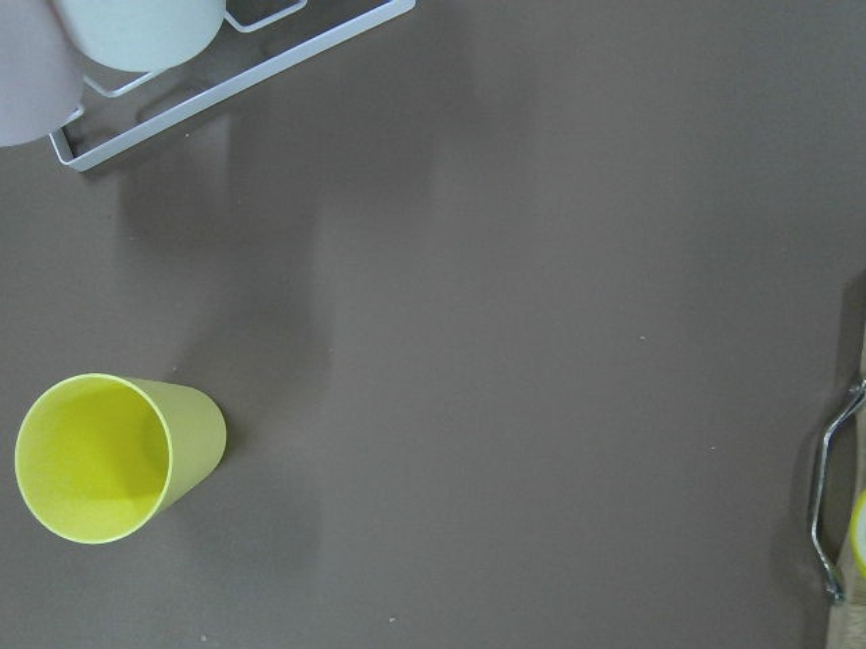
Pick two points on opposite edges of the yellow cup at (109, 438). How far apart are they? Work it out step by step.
Real span ≈ 7.5 cm
Edges: (65, 380), (163, 510)
Apparent span = √((163 - 65)² + (510 - 380)²) = 163 px
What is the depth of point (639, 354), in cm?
34.2
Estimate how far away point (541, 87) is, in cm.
35.4
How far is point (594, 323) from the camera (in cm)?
34.5
